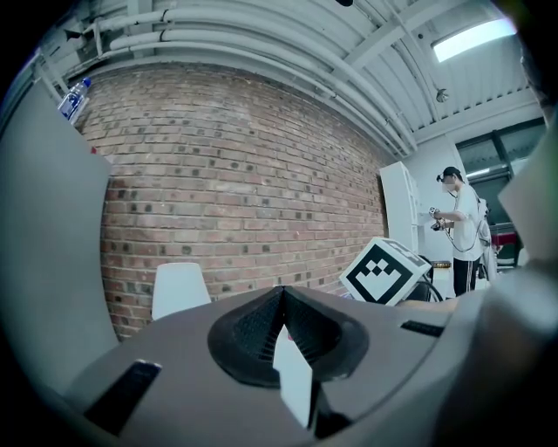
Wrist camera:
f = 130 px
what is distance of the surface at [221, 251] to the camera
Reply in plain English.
Looks like 551 mm.

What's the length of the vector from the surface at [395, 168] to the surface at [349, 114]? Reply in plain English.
Roughly 816 mm.

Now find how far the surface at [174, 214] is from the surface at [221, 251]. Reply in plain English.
My estimate is 263 mm.

